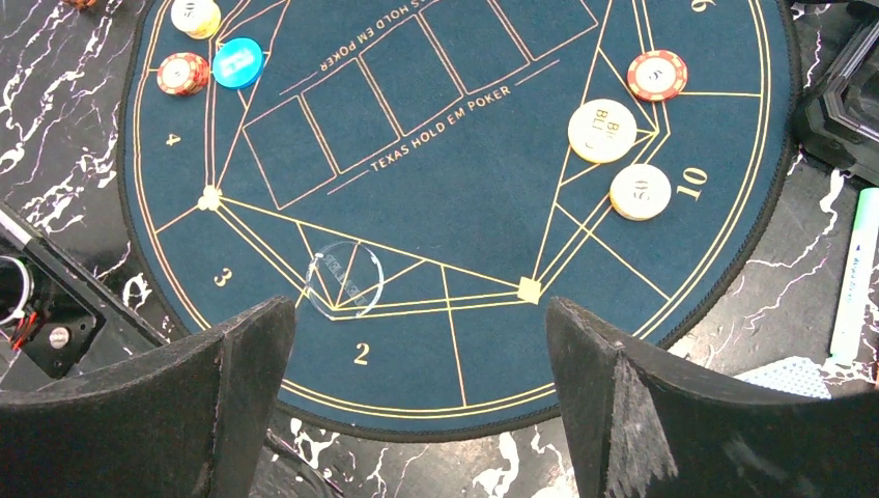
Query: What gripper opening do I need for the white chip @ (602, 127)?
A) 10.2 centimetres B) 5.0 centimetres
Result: B
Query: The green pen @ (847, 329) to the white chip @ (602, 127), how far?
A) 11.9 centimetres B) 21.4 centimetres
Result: B
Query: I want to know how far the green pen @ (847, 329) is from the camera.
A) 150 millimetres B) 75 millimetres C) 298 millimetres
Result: C
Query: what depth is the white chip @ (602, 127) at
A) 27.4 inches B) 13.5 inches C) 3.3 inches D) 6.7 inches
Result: B
